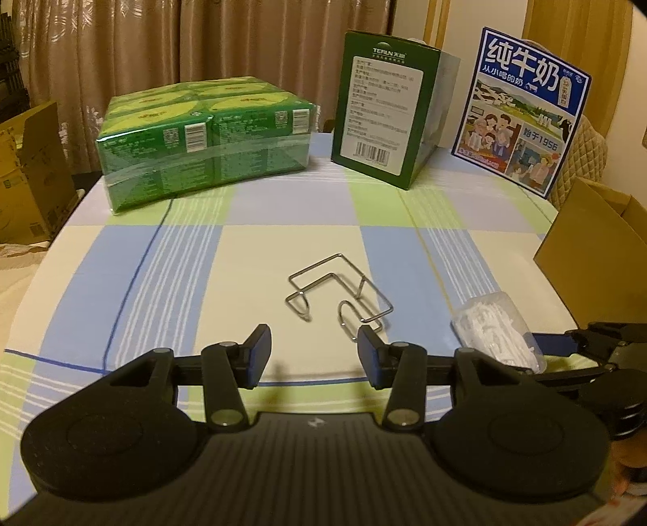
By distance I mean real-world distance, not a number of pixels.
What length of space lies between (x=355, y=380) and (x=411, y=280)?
0.393ft

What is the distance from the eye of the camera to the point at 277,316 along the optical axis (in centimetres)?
23.3

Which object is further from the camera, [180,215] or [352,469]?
[180,215]

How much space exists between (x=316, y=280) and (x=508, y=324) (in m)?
0.170

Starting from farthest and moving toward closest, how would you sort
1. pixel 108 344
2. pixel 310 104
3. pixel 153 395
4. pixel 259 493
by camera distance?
pixel 310 104 → pixel 108 344 → pixel 153 395 → pixel 259 493

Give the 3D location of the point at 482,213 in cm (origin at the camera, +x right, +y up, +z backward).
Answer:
(24.4, 6.4, -39.1)

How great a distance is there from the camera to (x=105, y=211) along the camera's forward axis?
30.2 cm

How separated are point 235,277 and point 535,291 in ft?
1.071

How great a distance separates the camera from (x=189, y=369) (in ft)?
0.304

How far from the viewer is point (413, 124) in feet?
1.127

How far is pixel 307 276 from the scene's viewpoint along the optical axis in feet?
0.880

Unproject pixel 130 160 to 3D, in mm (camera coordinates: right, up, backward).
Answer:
(-198, 104, -268)

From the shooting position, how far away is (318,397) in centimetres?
18.7

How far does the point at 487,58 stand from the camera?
0.393 m

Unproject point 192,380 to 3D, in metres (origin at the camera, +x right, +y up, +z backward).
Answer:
(-0.043, -0.043, -0.094)

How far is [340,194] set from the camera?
0.377 m

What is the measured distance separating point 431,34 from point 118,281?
101.9 cm

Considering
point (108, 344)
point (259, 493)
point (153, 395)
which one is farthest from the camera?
point (108, 344)

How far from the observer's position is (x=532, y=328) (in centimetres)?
24.3

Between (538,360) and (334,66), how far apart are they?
1.295m

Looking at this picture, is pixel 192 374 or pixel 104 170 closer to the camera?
pixel 192 374

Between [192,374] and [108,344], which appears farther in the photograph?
[108,344]

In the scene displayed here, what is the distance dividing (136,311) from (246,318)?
3.76 inches
